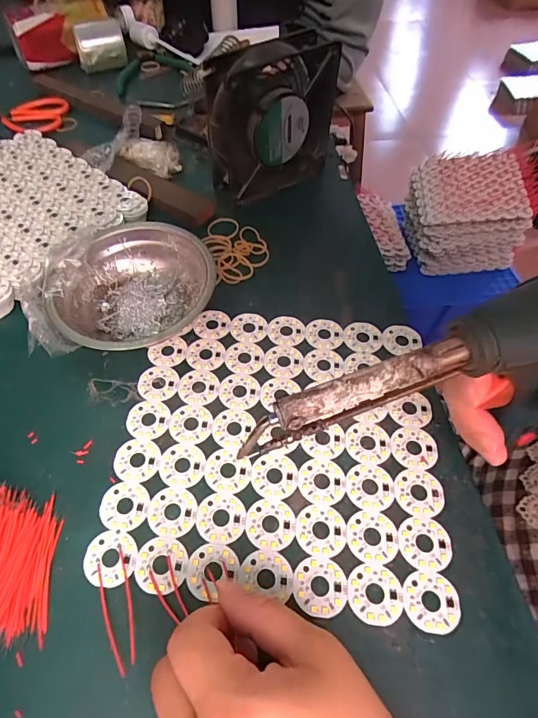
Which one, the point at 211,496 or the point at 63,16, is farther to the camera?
the point at 63,16

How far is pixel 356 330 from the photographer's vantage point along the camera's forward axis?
1.117 ft

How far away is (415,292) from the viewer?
1.063m

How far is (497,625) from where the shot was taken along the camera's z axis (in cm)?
22.6

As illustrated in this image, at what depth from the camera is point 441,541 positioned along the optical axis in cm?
24.8

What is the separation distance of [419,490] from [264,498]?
0.100 metres

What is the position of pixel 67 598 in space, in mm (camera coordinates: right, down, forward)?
(-115, 136, 216)

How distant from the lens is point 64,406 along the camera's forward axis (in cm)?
28.7

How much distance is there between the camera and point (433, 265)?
1.085m

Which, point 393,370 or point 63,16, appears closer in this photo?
point 393,370

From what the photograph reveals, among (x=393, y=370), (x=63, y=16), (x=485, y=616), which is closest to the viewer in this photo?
(x=393, y=370)

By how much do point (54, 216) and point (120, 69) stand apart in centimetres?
37.8

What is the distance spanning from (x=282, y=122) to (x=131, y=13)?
474 mm

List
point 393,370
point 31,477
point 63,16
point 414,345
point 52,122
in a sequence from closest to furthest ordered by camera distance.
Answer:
1. point 393,370
2. point 31,477
3. point 414,345
4. point 52,122
5. point 63,16

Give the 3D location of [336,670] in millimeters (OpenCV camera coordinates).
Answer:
(28, 130, 165)

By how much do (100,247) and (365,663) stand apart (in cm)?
34.7

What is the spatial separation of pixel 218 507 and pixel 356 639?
0.343 feet

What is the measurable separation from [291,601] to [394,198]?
2526 mm

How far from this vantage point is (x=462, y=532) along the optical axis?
0.828 feet

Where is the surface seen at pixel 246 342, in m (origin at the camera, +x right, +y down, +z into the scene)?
(-0.019, -0.012, 0.328)

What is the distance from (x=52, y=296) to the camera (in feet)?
0.982

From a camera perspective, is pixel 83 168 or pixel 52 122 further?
pixel 52 122

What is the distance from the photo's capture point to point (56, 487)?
253 millimetres
